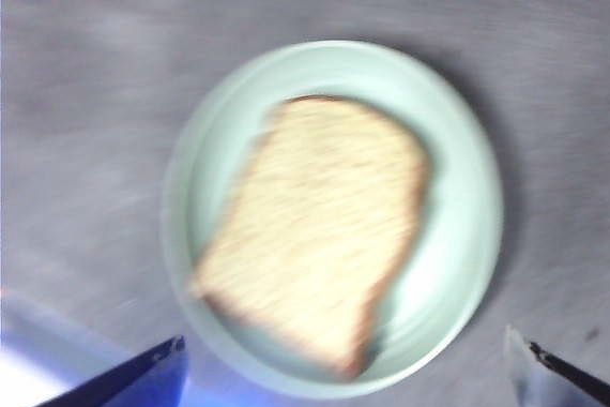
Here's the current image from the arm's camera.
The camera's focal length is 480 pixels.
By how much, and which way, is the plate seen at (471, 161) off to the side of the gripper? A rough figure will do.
About 60 millimeters to the right, I think.
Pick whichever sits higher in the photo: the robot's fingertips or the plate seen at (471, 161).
In the photo, the plate seen at (471, 161) appears higher than the robot's fingertips.
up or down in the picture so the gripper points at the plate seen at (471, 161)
Up, toward the plate seen at (471, 161).
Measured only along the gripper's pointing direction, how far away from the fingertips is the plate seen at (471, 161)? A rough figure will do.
Close to 126 millimeters.
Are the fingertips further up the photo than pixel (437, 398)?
Yes.
